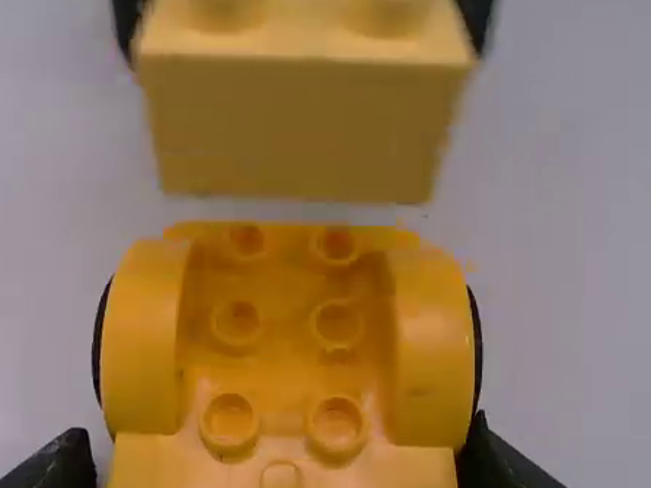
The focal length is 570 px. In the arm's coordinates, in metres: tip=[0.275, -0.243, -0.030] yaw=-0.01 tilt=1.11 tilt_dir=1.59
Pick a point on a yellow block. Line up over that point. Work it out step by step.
Yellow block: at (306, 63)
Spot straight below the gripper: (271, 460)
Gap right in the image: about 0.009 m
Gap up in the image: about 0.017 m
Image right, in the arm's axes = (cos(yaw), sin(yaw)) = (cos(-0.01), sin(-0.01)) = (1.000, -0.010)
Image up, in the arm's axes = (-sin(yaw), cos(yaw)) = (0.010, 1.000)
Move = gap right * image right + gap up * image up = 0.009 * (1.000, -0.010) + 0.017 * (0.010, 1.000) = (0.009, 0.017) m
Target = tip + move = (0.275, -0.243) + (0.009, 0.017) = (0.284, -0.226) m
Length of the move = sqrt(0.009^2 + 0.017^2) = 0.019 m
Lined up before the move (within 0.02 m)? 0.019 < 0.02, so yes
